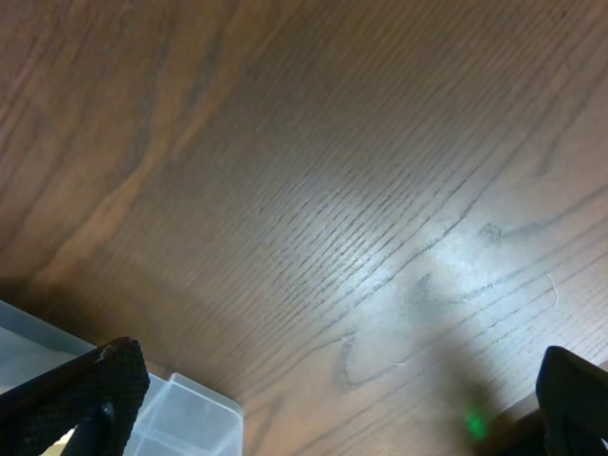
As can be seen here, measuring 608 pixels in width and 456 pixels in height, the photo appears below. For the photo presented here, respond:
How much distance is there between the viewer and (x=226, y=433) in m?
0.35

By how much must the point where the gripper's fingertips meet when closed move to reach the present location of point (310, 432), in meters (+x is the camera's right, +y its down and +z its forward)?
(-0.001, 0.143, 0.261)

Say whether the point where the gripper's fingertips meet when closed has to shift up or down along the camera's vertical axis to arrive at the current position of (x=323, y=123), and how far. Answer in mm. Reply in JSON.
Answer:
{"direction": "up", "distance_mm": 96}

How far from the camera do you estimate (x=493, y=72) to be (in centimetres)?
22.6

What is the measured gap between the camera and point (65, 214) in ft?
0.88

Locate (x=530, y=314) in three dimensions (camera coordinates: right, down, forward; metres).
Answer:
(0.173, 0.066, 0.300)

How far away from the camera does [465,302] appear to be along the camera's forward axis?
11.62 inches

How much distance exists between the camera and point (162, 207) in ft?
0.87

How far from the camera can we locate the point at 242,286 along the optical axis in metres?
0.29

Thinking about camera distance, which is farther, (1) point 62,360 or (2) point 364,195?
(1) point 62,360

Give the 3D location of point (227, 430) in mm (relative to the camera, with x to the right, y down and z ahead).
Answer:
(-64, 170, 350)

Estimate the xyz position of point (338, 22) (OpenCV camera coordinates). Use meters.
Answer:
(0.019, -0.110, 0.217)

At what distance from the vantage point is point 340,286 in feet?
0.95

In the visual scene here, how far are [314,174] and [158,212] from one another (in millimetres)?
101

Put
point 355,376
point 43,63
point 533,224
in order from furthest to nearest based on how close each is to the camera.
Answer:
1. point 355,376
2. point 533,224
3. point 43,63

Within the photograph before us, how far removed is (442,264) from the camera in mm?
281

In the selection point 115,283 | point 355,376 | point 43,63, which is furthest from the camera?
point 355,376

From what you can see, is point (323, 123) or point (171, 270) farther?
point (171, 270)

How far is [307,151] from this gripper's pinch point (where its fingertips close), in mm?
173

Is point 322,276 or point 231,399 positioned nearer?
point 322,276

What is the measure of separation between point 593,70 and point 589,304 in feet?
0.57

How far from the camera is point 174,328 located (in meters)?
0.31

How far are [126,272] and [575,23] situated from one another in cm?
31.4

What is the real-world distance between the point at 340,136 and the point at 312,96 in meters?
0.03

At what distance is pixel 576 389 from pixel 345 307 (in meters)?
0.22

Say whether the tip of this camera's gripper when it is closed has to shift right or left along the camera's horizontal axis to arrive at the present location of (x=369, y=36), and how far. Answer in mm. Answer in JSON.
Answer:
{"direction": "right", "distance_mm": 28}

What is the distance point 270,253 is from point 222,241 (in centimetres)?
3.3
